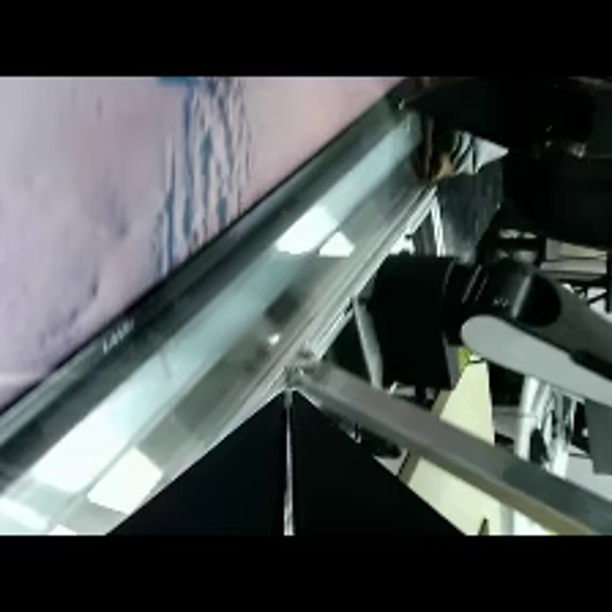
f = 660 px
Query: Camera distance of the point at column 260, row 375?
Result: Roughly 52.4 cm
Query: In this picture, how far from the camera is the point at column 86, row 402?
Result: Roughly 39.1 cm
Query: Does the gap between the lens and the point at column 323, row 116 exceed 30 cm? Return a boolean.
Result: True
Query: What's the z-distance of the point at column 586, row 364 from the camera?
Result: Roughly 53.6 cm
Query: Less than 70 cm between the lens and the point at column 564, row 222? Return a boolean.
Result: False
